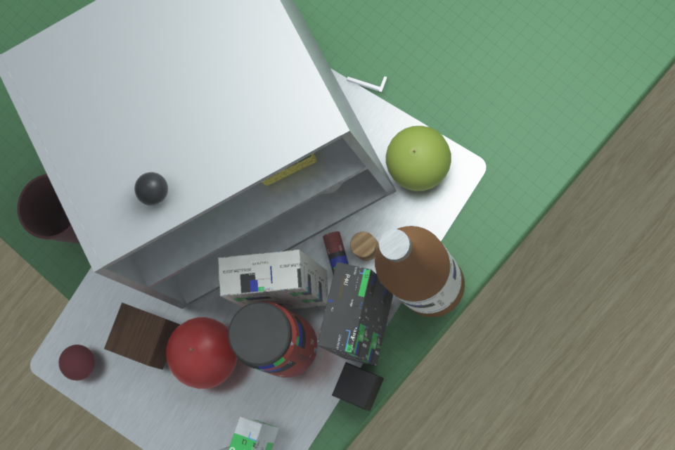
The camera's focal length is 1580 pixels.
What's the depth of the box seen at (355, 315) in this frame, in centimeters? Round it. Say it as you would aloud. one hundred sixty-seven centimetres
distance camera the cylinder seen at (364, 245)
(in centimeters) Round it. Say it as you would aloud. one hundred eighty-two centimetres
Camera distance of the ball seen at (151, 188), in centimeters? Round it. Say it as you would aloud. one hundred fifty-four centimetres
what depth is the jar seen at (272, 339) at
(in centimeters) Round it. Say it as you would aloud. one hundred seventy centimetres
